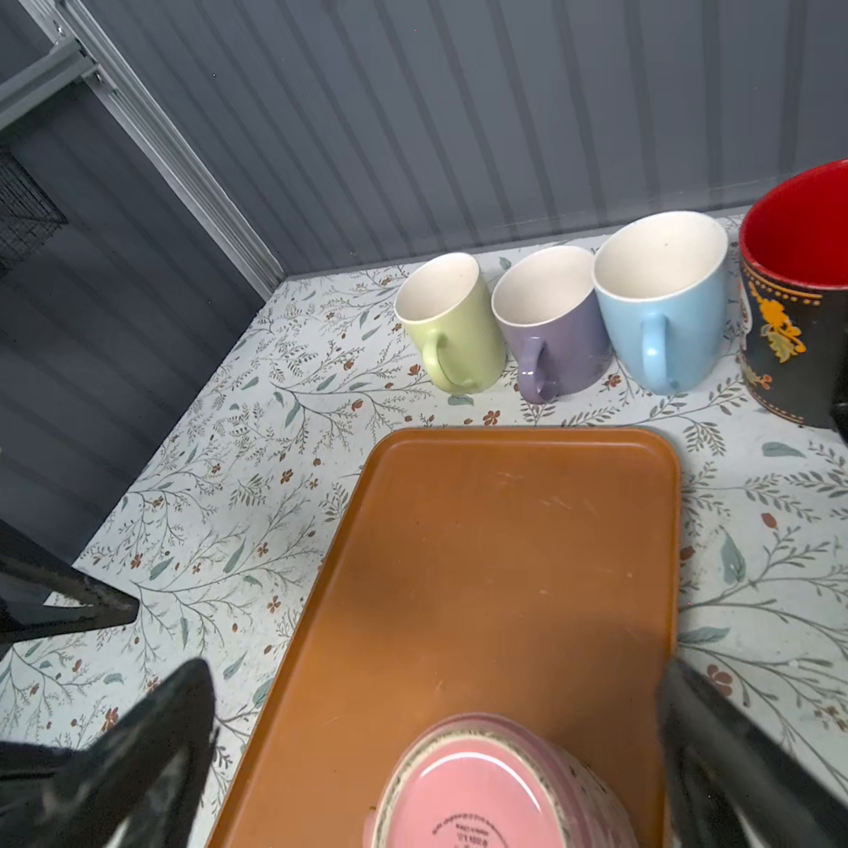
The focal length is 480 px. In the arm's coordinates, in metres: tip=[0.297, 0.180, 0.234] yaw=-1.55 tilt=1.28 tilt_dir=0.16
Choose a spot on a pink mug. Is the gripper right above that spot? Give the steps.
Pink mug: pixel (485, 787)
Where the gripper would land: (560, 779)
Offset right in the image ≈ -0.027 m
Offset up in the image ≈ 0.000 m
Image right, in the arm's axes = (cos(yaw), sin(yaw)) = (cos(-1.55), sin(-1.55)) = (0.021, -1.000)
Image up, in the arm's axes = (-sin(yaw), cos(yaw)) = (1.000, 0.021)
Move = offset right × image right + offset up × image up = -0.027 × (0.021, -1.000) + 0.000 × (1.000, 0.021) = (-0.001, 0.027) m
Target = tip + move = (0.297, 0.180) + (-0.001, 0.027) = (0.296, 0.207) m
Length of the move = √((-0.001)² + 0.027²) = 0.027 m
Lined up (within 0.02 m)? 0.027 ≥ 0.02, so no
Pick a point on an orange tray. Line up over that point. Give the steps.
Orange tray: pixel (495, 596)
Where the gripper would land: (560, 779)
Offset right in the image ≈ -0.050 m
Offset up in the image ≈ 0.117 m
Image right, in the arm's axes = (cos(yaw), sin(yaw)) = (cos(-1.55), sin(-1.55)) = (0.021, -1.000)
Image up, in the arm's axes = (-sin(yaw), cos(yaw)) = (1.000, 0.021)
Move = offset right × image right + offset up × image up = -0.050 × (0.021, -1.000) + 0.117 × (1.000, 0.021) = (0.116, 0.052) m
Target = tip + move = (0.297, 0.180) + (0.116, 0.052) = (0.413, 0.232) m
Length of the move = √(0.116² + 0.052²) = 0.127 m
Lined up before moving (within 0.02 m)? 0.127 ≥ 0.02, so no
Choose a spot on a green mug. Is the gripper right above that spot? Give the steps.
Green mug: pixel (439, 319)
Where the gripper would land: (560, 779)
Offset right in the image ≈ -0.042 m
Offset up in the image ≈ 0.289 m
Image right, in the arm's axes = (cos(yaw), sin(yaw)) = (cos(-1.55), sin(-1.55)) = (0.021, -1.000)
Image up, in the arm's axes = (-sin(yaw), cos(yaw)) = (1.000, 0.021)
Move = offset right × image right + offset up × image up = -0.042 × (0.021, -1.000) + 0.289 × (1.000, 0.021) = (0.288, 0.048) m
Target = tip + move = (0.297, 0.180) + (0.288, 0.048) = (0.585, 0.228) m
Length of the move = √(0.288² + 0.048²) = 0.292 m
Lined up (within 0.02 m)? 0.292 ≥ 0.02, so no
